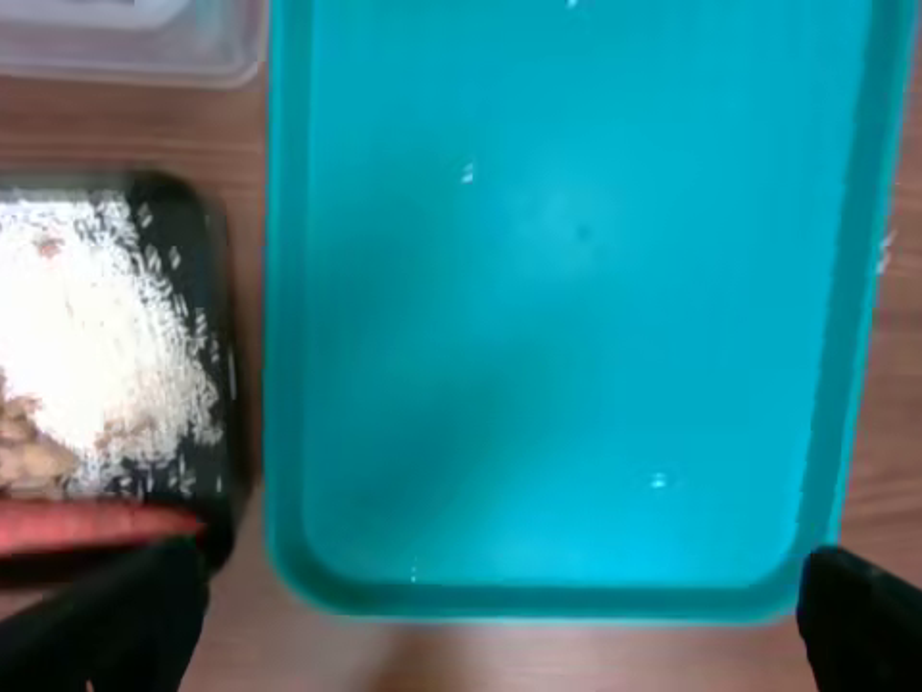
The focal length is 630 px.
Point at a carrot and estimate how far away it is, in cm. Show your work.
Position in the image: (43, 527)
Edge pixels: (49, 500), (51, 552)
Size in the image = √((51 − 49)² + (552 − 500)²) = 52 px
Actual size ≈ 2.5 cm
Depth = focal length × actual size ÷ size in the image = 630 × 2.5 ÷ 52 = 30.3 cm
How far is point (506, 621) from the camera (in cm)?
32.9
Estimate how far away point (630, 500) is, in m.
0.339
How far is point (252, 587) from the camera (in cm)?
33.1
